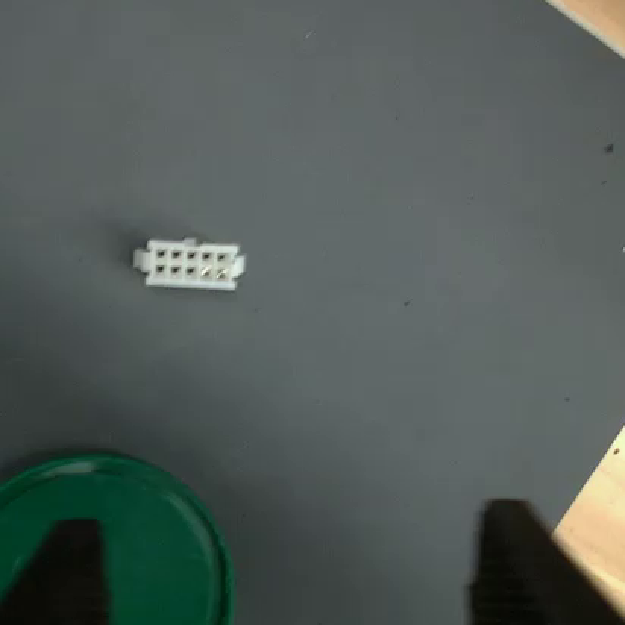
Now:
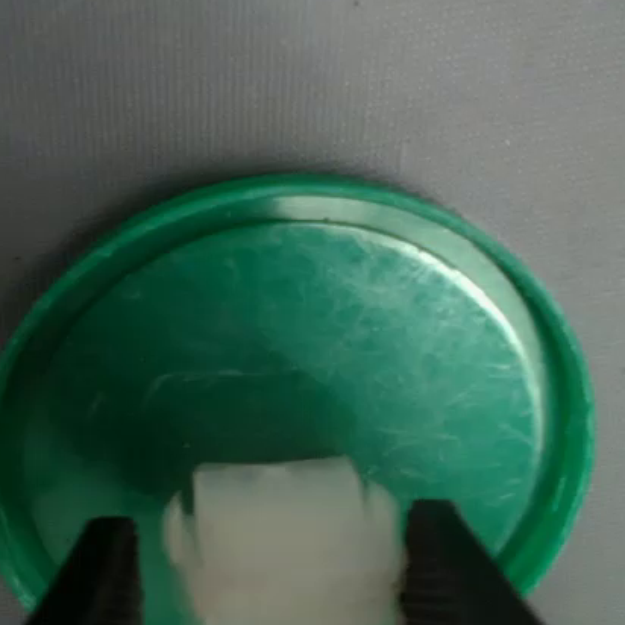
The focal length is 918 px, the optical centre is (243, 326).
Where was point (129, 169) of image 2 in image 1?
[2, 481]
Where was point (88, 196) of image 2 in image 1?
out of view
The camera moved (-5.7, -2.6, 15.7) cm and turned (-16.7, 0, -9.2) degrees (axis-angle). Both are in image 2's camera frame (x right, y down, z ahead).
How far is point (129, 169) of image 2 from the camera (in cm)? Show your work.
In image 1: (2, 481)
Lens distortion: small
With the camera's turn undone = (2, 481) rotated by (16.7, 0, 9.2) degrees = (2, 172)
Parallax in x = 2 − 129 = -127 px
Pixels from centre = 2 − 243 = -241 px
Depth = (focal length × move right − pixels from centre × move ahead) ÷ parallax = (918 × (-5.7) − (-241) × 15.7) ÷ (-127) = (-5232.6 − (-3783.7)) ÷ (-127) = -1448.9 ÷ (-127) = 11.4 cm
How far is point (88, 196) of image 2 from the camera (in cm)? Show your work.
In image 1: out of view, so can't triangulate
Depth by eye ≈ 11.7 cm
